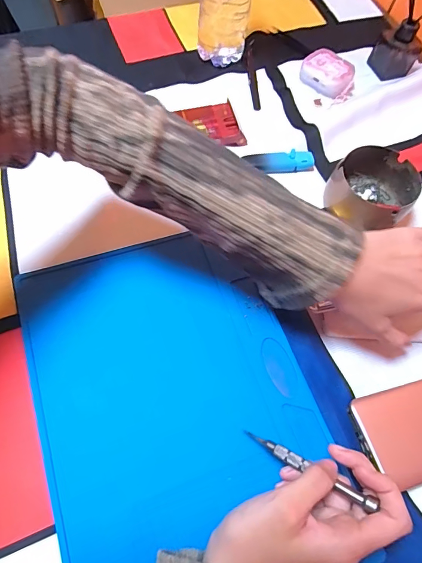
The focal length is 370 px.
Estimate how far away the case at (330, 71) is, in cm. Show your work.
Opposite edges: (303, 59), (352, 90)
Real span ≈ 7.6 cm
Span in the image = √((352 - 303)² + (90 - 59)²) = 58 px
Distance from the camera = focal length · real span / span in the image = 370 · 7.6 / 58 = 48.5 cm
